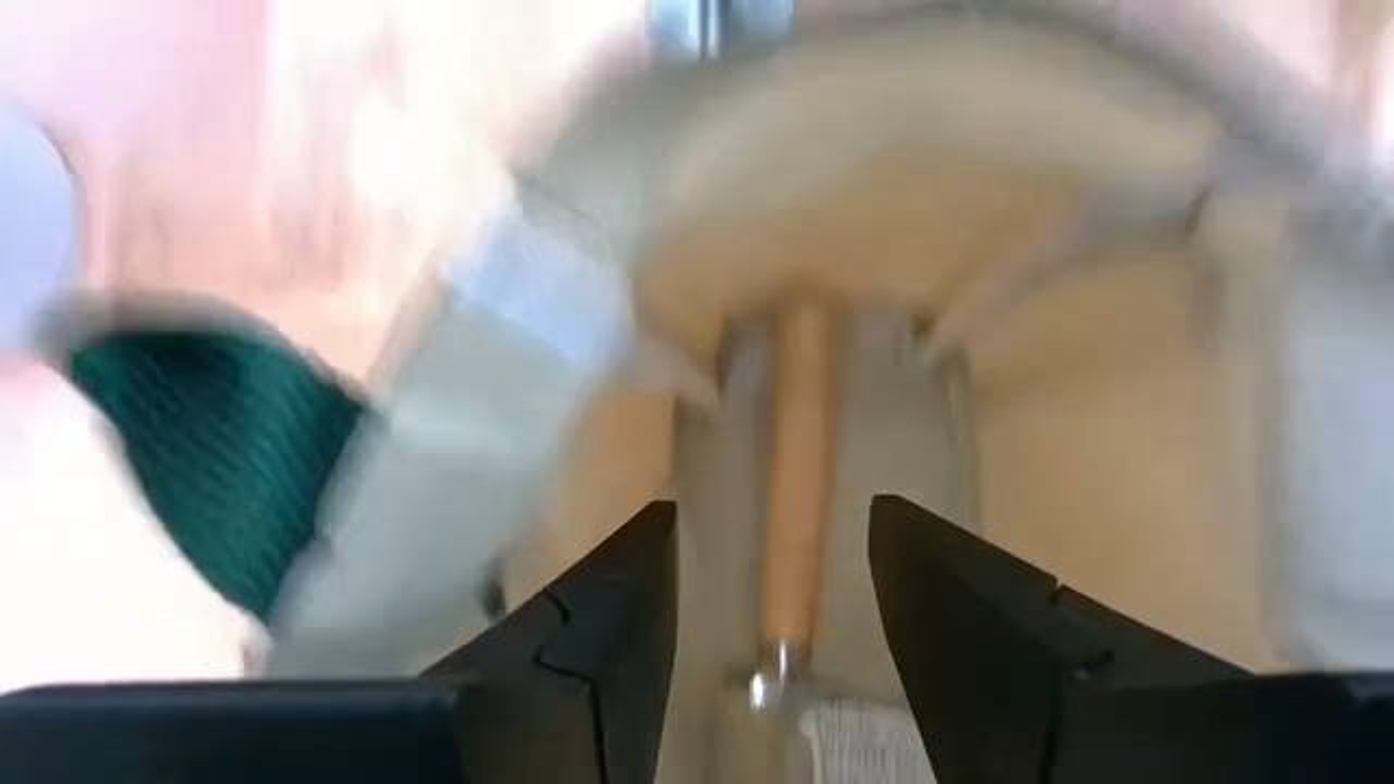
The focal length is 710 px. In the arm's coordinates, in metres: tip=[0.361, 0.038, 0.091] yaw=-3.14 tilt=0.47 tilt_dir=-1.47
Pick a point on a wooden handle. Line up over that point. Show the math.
Wooden handle: pixel (796, 471)
Spot straight below the gripper: (756, 505)
Offset right in the picture: about 0.012 m
Offset up in the picture: about 0.010 m
Picture right, in the arm's axes = (cos(yaw), sin(yaw)) = (cos(-3.14), sin(-3.14)) = (-1.000, -0.002)
Picture up, in the arm's axes = (-sin(yaw), cos(yaw)) = (0.002, -1.000)
Move = offset right * picture right + offset up * picture up = 0.012 * (-1.000, -0.002) + 0.010 * (0.002, -1.000) = (-0.012, -0.010) m
New position = tip + move = (0.361, 0.038) + (-0.012, -0.010) = (0.349, 0.028) m
Distance to move = sqrt((-0.012)^2 + (-0.010)^2) = 0.016 m
Lined up before the move (within 0.02 m)? 0.016 < 0.02, so yes
